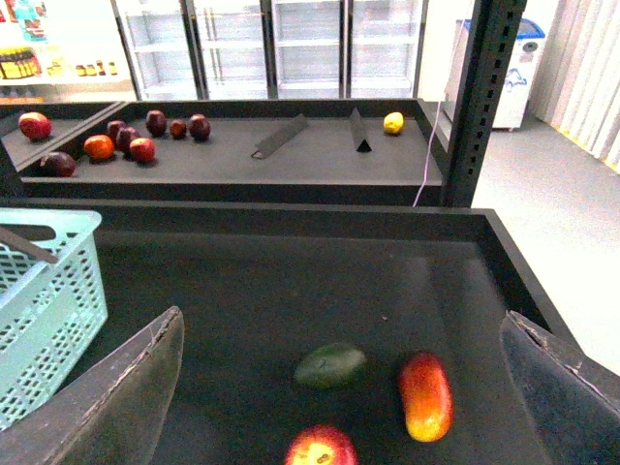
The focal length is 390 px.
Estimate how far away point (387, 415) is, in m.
0.483
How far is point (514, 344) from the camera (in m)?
0.094
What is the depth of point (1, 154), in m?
0.869
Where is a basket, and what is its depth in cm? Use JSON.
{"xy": [52, 304], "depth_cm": 48.9}
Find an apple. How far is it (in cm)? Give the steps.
Position in the image: (35, 126)
Endpoints: (35, 112), (35, 140)
Span in pixels = 140 - 112 = 28 px
Real span ≈ 10.2 cm
Distance from the camera = focal length · real span / span in pixels = 390 · 10.2 / 28 = 142.1 cm
